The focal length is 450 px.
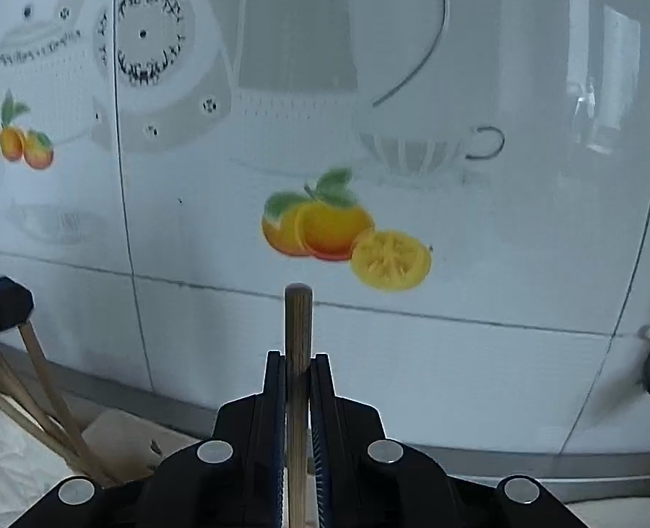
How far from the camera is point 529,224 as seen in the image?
229mm

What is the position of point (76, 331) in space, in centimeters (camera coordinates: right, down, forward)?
(-20.9, 5.9, 33.1)

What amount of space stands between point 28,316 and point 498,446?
0.31 metres

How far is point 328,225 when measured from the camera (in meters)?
0.25

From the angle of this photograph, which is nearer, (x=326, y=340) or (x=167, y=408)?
(x=326, y=340)

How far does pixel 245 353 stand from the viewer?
0.30 meters

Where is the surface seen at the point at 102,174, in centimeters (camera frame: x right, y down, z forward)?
(-14.8, -6.0, 26.7)

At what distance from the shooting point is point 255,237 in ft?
0.86

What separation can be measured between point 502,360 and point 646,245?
118mm

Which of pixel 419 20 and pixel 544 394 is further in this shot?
pixel 544 394

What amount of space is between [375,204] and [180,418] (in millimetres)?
221

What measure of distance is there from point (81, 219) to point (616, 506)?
46.4cm

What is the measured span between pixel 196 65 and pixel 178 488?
22.6 centimetres

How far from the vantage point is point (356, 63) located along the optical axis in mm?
213

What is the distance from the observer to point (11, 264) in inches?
12.57

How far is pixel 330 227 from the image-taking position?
25.2cm

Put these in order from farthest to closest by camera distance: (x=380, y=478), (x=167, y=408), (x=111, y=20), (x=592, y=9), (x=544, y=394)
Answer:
(x=167, y=408)
(x=544, y=394)
(x=111, y=20)
(x=592, y=9)
(x=380, y=478)

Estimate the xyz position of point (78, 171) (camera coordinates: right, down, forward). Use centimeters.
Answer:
(-16.9, -6.4, 26.9)

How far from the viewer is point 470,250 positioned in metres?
0.24

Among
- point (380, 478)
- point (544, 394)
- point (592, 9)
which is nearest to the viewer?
point (380, 478)

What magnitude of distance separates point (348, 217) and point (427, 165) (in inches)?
2.09

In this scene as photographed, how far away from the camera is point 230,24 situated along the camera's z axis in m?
0.21

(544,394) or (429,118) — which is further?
(544,394)
